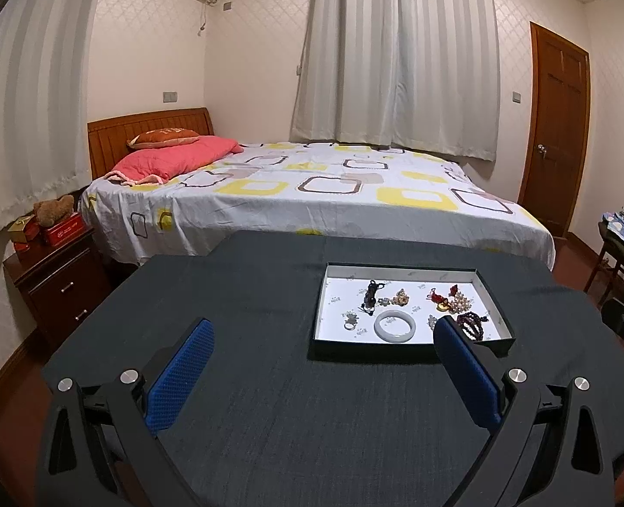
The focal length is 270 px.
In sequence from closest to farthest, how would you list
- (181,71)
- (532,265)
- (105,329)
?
(105,329) < (532,265) < (181,71)

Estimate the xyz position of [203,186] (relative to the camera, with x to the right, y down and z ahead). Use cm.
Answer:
(-42.6, -25.7, 96.5)

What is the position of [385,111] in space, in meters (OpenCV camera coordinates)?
(0.534, -1.052, 1.731)

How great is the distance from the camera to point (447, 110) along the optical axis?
162.2 centimetres

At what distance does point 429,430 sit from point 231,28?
275.4 centimetres

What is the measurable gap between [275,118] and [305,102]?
0.31 meters

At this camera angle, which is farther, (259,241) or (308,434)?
(259,241)

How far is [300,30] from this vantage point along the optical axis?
1.62 metres

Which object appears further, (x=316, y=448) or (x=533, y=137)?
(x=533, y=137)

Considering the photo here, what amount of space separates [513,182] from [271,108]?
7.264ft

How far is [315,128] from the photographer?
193.7 cm

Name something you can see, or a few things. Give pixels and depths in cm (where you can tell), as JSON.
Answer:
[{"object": "bed", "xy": [324, 191], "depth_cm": 87.0}, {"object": "shallow black tray", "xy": [411, 267], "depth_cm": 52.0}, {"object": "dark-clothed table", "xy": [281, 420], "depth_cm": 28.0}, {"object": "dark pendant", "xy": [371, 295], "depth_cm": 47.8}, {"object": "wooden nightstand", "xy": [60, 282]}, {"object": "white bangle", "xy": [395, 326]}]

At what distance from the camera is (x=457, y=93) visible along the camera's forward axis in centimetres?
153.0

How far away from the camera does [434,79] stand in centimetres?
152.7

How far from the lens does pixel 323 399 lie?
308mm

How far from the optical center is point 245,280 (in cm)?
53.8

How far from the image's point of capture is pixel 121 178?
104.7 centimetres

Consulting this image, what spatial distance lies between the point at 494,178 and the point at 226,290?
2293mm
